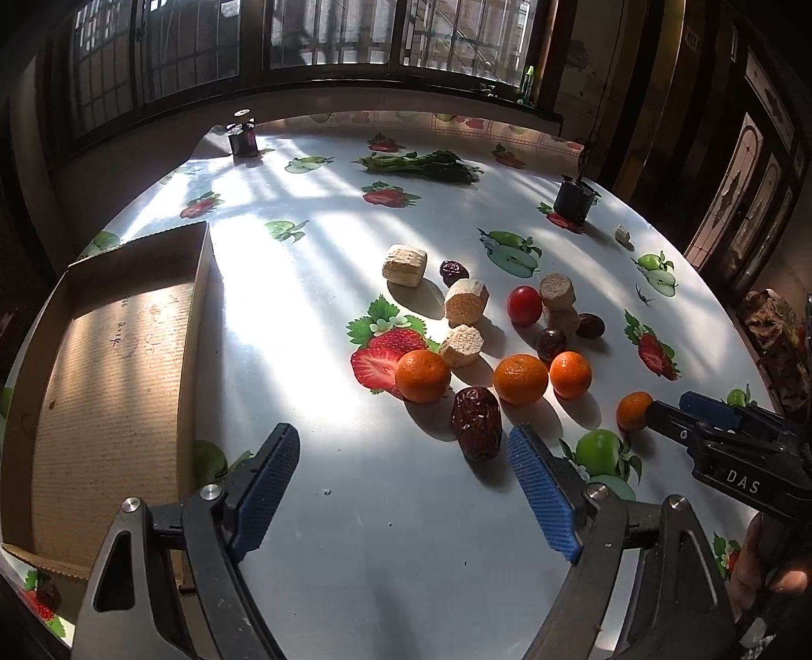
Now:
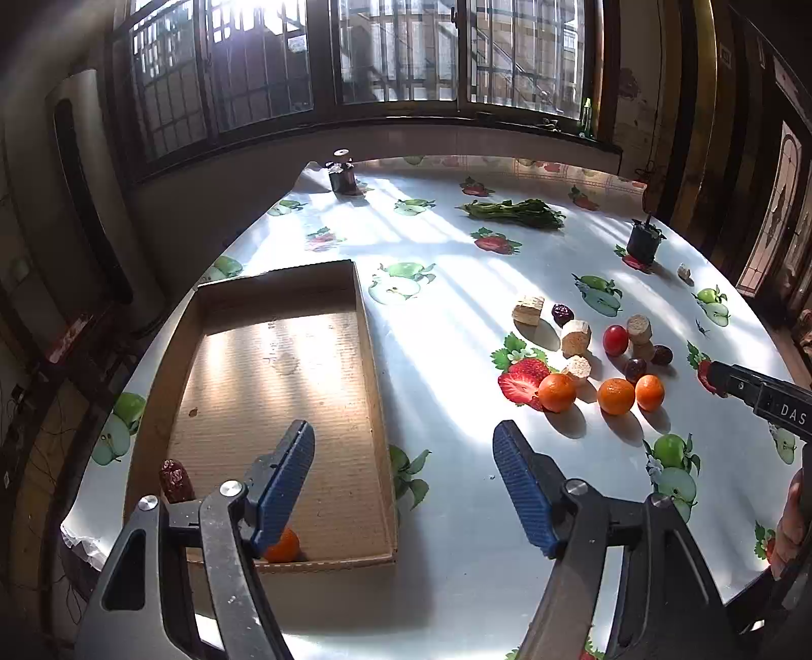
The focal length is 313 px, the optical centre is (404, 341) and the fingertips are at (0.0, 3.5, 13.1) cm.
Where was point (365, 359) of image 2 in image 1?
[189, 336]
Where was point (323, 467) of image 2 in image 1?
[143, 467]
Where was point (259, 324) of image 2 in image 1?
[116, 302]
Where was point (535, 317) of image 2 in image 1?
[412, 276]
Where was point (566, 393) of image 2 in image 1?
[433, 377]
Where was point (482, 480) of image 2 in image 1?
[313, 495]
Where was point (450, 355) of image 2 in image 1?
[297, 327]
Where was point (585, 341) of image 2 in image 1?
[478, 306]
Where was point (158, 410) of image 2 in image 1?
[24, 404]
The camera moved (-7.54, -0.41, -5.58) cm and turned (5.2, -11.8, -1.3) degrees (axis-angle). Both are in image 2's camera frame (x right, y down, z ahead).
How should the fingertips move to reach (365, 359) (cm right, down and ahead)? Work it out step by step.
In image 1: (189, 336)
Lens distortion: too large to triangulate
Depth by eye ≈ 26.6 cm
Right of the camera = (x − centre x) × depth / focal length = (365 − 404) × 26.6 / 313 = -3.3 cm
Down from the camera = (y − centre y) × depth / focal length = (359 − 341) × 26.6 / 313 = 1.5 cm
From the fingertips = (right, down, depth) − fingertips = (-3.3, 1.5, 26.6) − (0.0, 3.5, 13.1) = (-3.3, -2.0, 13.5) cm
Is that point where the fingertips would close? no
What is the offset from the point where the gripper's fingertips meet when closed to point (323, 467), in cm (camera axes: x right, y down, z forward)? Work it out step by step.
In image 1: (143, 467)
Lens distortion: too large to triangulate
Depth by eye ≈ 21.0 cm
Right of the camera ≈ -5.9 cm
Down from the camera ≈ 9.2 cm
From the fingertips = (right, down, depth) − fingertips = (-5.9, 9.2, 21.0) − (0.0, 3.5, 13.1) = (-5.9, 5.7, 7.9) cm
Is that point where the fingertips would close? no
